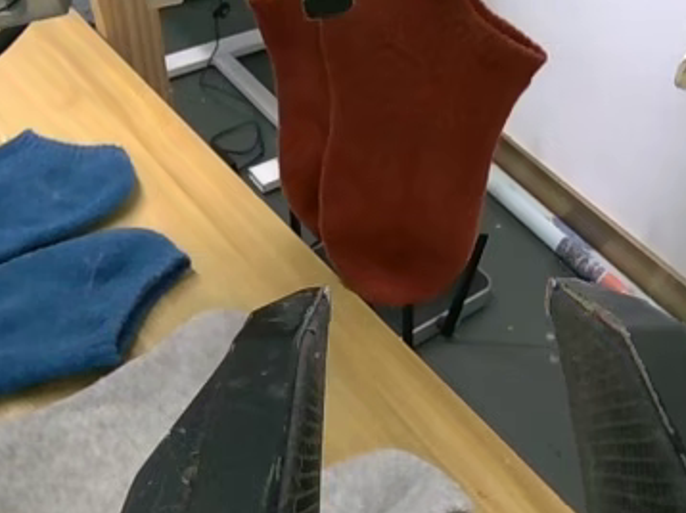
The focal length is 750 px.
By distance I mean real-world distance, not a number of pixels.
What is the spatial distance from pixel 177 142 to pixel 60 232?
0.11 metres

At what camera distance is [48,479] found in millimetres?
349

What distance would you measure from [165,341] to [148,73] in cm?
32.8

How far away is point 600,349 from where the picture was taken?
0.08m

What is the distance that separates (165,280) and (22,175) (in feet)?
0.43

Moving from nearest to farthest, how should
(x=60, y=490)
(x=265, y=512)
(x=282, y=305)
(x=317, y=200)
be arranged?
(x=265, y=512), (x=282, y=305), (x=60, y=490), (x=317, y=200)

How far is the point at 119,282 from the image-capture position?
0.43 meters

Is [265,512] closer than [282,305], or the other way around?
[265,512]

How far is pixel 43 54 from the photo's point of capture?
2.028 ft

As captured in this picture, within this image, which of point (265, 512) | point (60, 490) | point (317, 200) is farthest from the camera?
point (317, 200)

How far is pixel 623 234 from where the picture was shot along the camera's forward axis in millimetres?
1246

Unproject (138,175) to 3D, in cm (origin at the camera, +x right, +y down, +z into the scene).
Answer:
(-13.6, -5.5, 51.0)

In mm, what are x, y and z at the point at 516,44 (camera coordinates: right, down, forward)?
(83, -101, 353)

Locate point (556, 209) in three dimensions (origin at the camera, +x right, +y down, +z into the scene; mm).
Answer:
(396, -87, 1369)

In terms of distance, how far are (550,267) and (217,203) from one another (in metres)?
0.99

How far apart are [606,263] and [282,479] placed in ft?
4.33

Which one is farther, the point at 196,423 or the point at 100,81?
the point at 100,81

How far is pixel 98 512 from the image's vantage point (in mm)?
337

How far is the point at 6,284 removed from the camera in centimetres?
42.5

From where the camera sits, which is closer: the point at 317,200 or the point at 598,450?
the point at 598,450

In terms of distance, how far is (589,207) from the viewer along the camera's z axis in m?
1.29

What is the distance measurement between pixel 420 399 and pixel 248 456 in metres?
0.33

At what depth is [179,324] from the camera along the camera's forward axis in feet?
1.39
